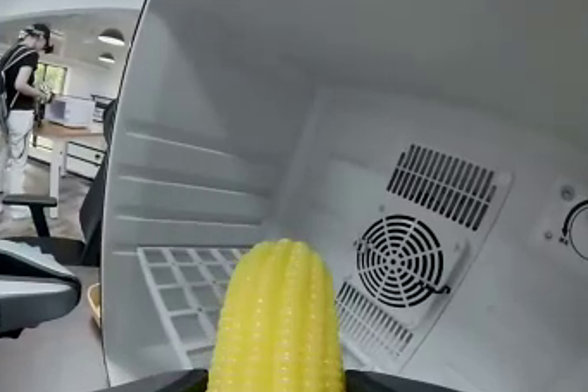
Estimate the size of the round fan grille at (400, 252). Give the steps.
Actual size ~ 8.2 cm
Opposite edges: (400, 214), (400, 308)
Apparent size = 308 - 214 = 94 px
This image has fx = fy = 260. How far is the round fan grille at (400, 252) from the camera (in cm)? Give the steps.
Depth = focal length * actual size / apparent size = 260 * 8.2 / 94 = 22.7 cm
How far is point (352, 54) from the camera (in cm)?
16.3
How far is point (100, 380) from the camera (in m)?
0.31
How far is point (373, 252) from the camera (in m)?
0.23
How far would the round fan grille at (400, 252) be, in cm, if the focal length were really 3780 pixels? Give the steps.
Depth = focal length * actual size / apparent size = 3780 * 8.2 / 94 = 329.7 cm
